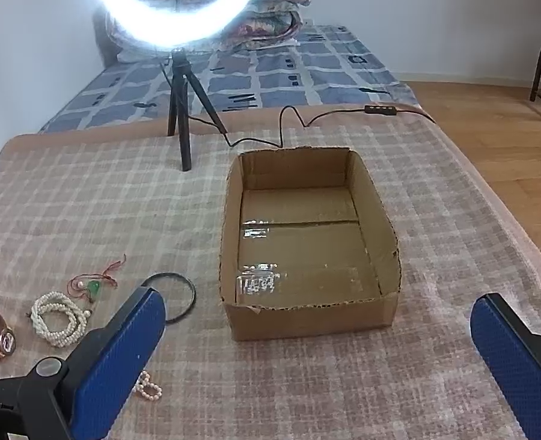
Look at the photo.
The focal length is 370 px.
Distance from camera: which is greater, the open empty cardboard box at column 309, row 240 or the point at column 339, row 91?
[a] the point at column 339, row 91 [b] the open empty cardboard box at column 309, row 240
a

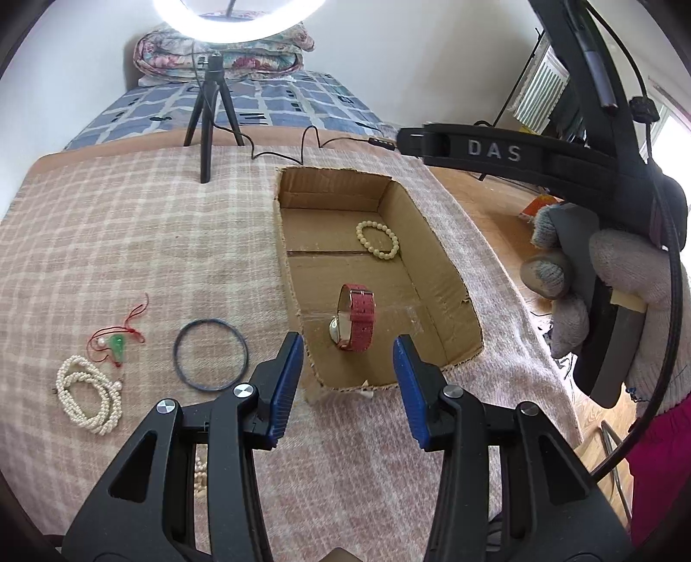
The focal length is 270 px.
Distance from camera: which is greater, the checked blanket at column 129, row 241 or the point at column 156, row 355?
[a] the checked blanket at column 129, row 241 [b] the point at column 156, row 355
a

